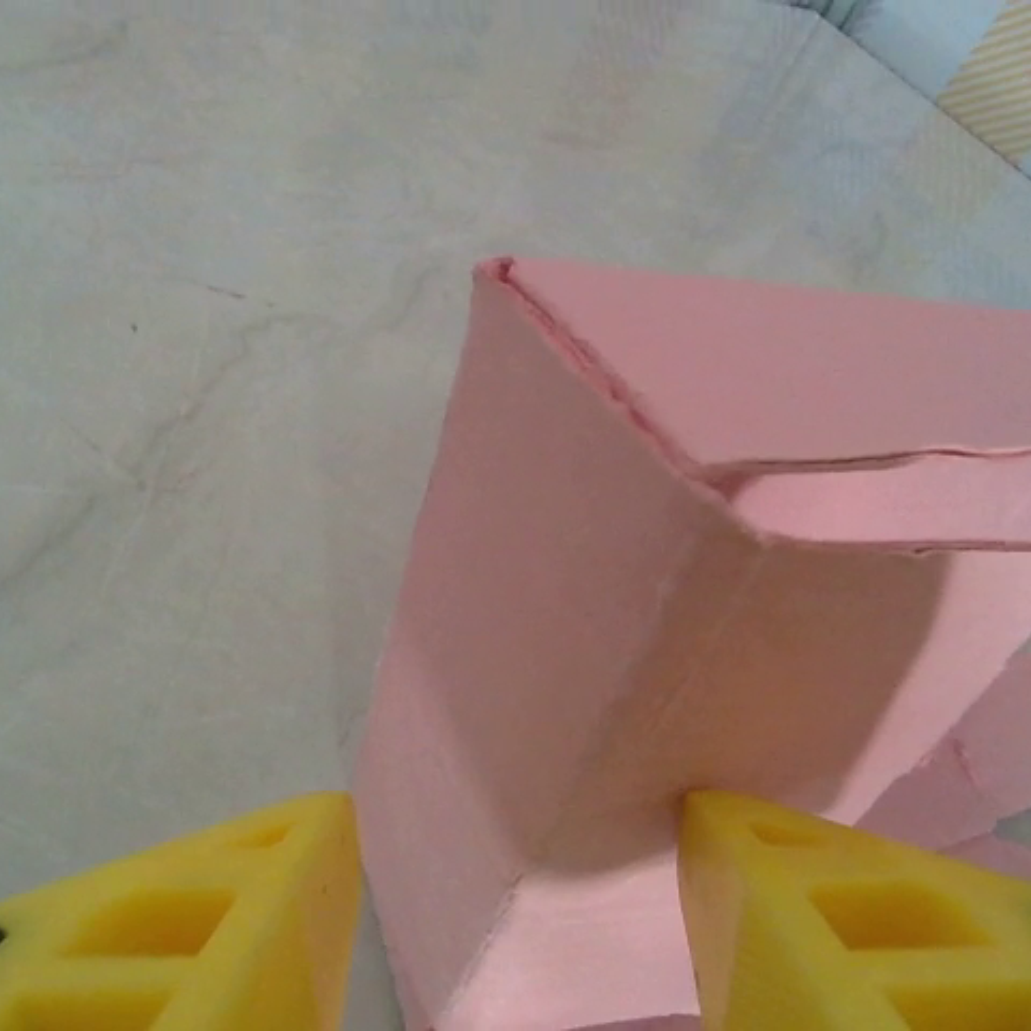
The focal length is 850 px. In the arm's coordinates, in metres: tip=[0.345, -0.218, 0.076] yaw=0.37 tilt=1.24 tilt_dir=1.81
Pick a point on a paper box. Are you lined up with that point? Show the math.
Paper box: pixel (589, 604)
Going straight down, the gripper lands at: (519, 837)
Gap right in the picture ~ -0.004 m
Gap up in the picture ~ 0.009 m
Picture right, in the arm's axes = (cos(yaw), sin(yaw)) = (cos(0.37), sin(0.37)) = (0.932, 0.362)
Picture up, in the arm's axes = (-sin(yaw), cos(yaw)) = (-0.362, 0.932)
Move = gap right * picture right + gap up * picture up = -0.004 * (0.932, 0.362) + 0.009 * (-0.362, 0.932) = (-0.007, 0.007) m
Goal = tip + move = (0.345, -0.218) + (-0.007, 0.007) = (0.338, -0.211) m
Length of the move = sqrt((-0.007)**2 + 0.007**2) = 0.010 m
Lined up (within 0.02 m)? 0.010 < 0.02, so yes
